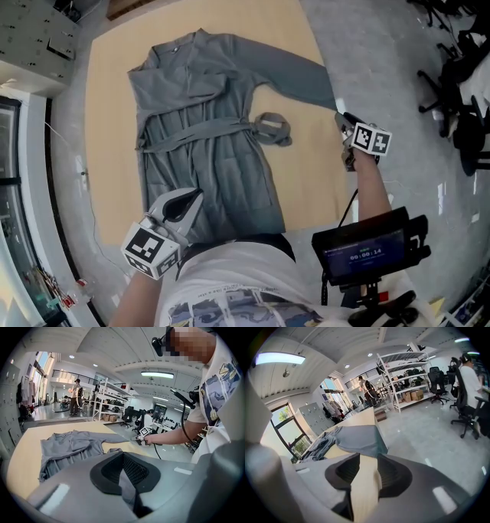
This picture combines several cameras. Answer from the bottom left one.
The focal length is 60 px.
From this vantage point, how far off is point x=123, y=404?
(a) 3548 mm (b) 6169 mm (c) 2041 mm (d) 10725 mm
a

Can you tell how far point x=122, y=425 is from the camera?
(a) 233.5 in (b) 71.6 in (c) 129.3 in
c

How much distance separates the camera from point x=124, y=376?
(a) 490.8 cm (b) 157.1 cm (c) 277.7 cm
c

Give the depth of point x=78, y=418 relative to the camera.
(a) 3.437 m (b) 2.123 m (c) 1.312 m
b

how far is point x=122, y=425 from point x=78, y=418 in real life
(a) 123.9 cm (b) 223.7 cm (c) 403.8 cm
b

